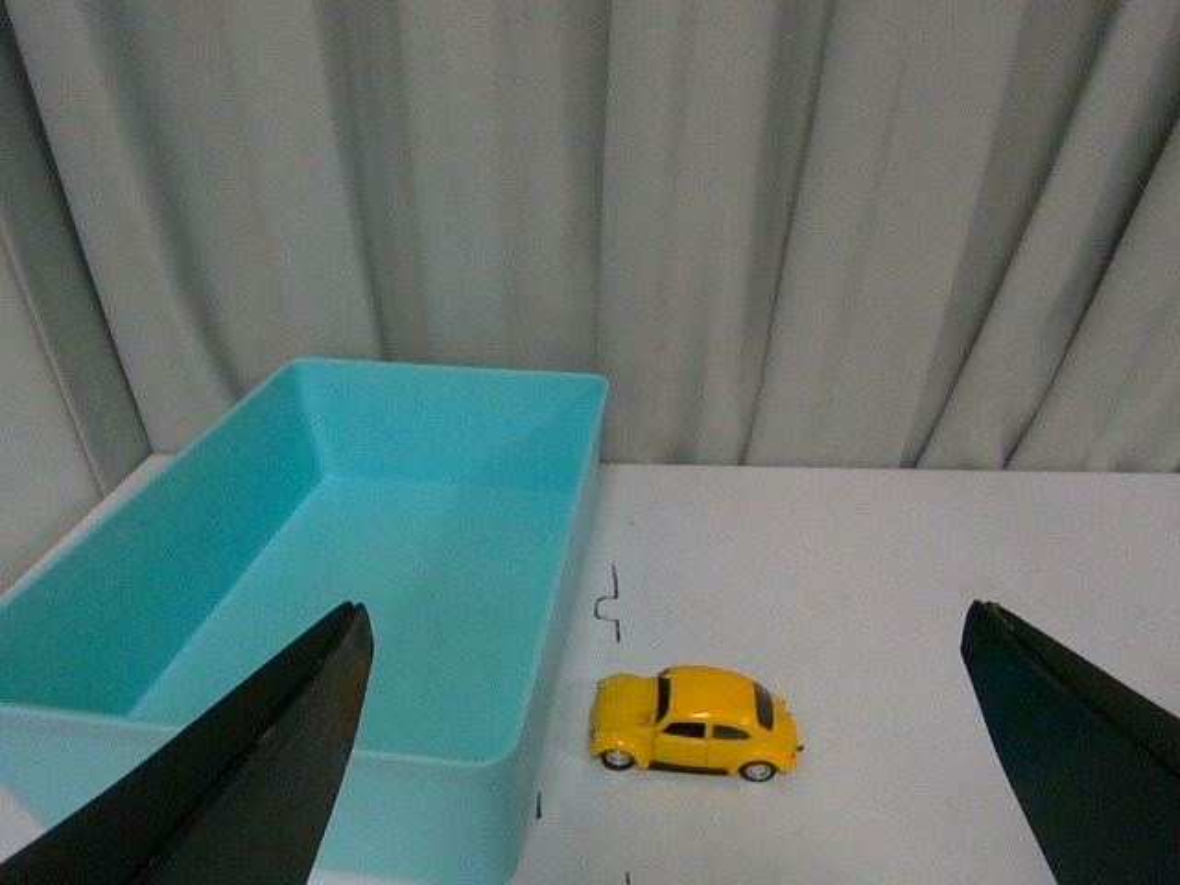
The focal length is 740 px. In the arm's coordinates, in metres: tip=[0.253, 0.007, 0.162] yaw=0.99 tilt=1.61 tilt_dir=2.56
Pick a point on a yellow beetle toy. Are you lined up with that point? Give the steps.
Yellow beetle toy: pixel (699, 721)
Going straight down, the gripper lands: below the image
Error right in the image ≈ 0.050 m
Error up in the image ≈ 0.174 m
Image right, in the arm's axes = (cos(yaw), sin(yaw)) = (cos(0.99), sin(0.99)) = (0.549, 0.836)
Image up, in the arm's axes = (-sin(yaw), cos(yaw)) = (-0.836, 0.549)
Move = error right × image right + error up × image up = 0.050 × (0.549, 0.836) + 0.174 × (-0.836, 0.549) = (-0.118, 0.137) m
Goal = tip + move = (0.253, 0.007) + (-0.118, 0.137) = (0.135, 0.144) m
Length of the move = √((-0.118)² + 0.137²) = 0.181 m
Lined up (within 0.02 m)? 0.181 ≥ 0.02, so no
